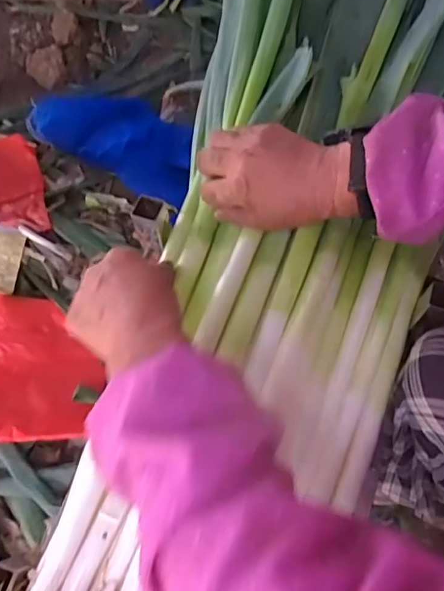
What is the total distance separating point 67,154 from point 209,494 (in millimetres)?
941

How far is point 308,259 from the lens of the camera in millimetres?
421

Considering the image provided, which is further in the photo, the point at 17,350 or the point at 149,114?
the point at 149,114

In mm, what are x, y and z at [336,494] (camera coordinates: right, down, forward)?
(99, 169, 398)

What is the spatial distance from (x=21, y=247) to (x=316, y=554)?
827 millimetres

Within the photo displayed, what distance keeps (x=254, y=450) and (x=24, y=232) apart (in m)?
0.79

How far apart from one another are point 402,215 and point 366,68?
199 millimetres

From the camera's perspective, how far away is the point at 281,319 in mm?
418

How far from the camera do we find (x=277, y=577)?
21.0 centimetres

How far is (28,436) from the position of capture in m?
0.77

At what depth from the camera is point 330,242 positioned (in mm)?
420

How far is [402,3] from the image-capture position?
47.7cm

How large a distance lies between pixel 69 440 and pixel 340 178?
63.3 centimetres

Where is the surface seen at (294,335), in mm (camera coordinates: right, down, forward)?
(66, 37, 419)

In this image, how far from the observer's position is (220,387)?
288mm

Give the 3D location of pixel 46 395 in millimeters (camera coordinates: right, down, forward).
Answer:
(-281, 168, 818)

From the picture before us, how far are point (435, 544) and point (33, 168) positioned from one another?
958 mm

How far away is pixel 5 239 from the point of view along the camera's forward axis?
91.6cm

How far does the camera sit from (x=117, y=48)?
1228 millimetres
